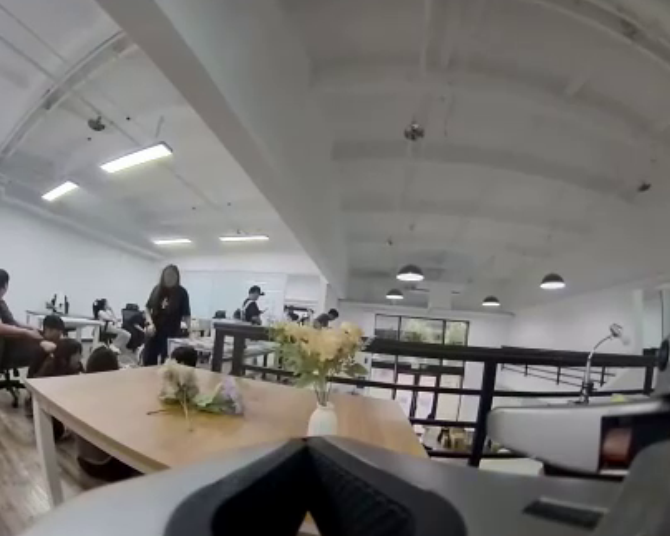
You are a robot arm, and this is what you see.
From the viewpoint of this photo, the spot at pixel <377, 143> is 338 cm away.
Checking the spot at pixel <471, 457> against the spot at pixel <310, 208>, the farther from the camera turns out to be the spot at pixel <310, 208>.
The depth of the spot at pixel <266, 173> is 175 cm.
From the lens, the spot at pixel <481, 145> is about 314 cm away.
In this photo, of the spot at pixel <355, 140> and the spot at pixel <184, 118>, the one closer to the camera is the spot at pixel <184, 118>.
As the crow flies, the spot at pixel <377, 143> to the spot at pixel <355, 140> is 29 cm.
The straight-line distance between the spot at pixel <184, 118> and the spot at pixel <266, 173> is 202 cm.
